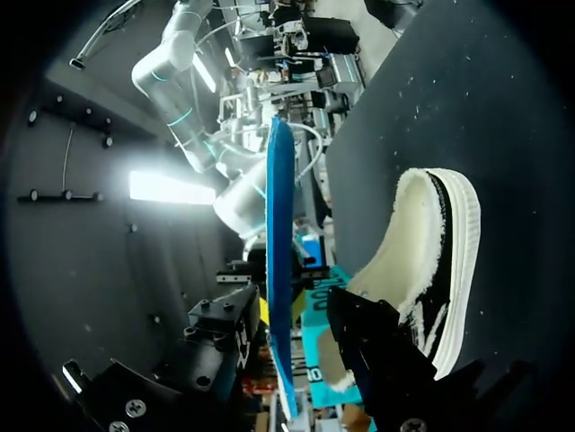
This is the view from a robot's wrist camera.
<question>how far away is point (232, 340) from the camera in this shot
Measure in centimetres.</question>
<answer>Point (232, 340) sits about 6.4 cm away.</answer>
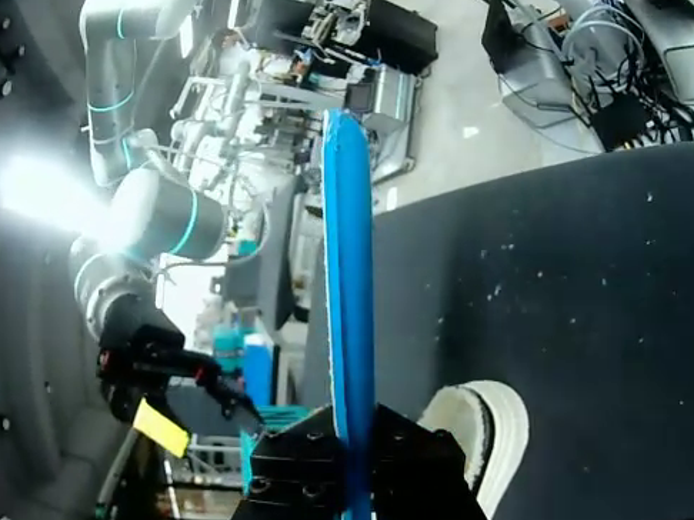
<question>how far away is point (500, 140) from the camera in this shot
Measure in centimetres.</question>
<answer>Point (500, 140) sits about 110.7 cm away.</answer>
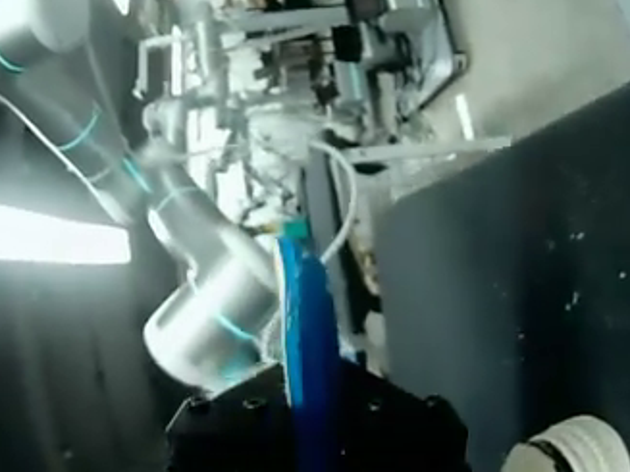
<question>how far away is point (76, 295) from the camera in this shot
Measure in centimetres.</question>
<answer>Point (76, 295) sits about 360.1 cm away.</answer>
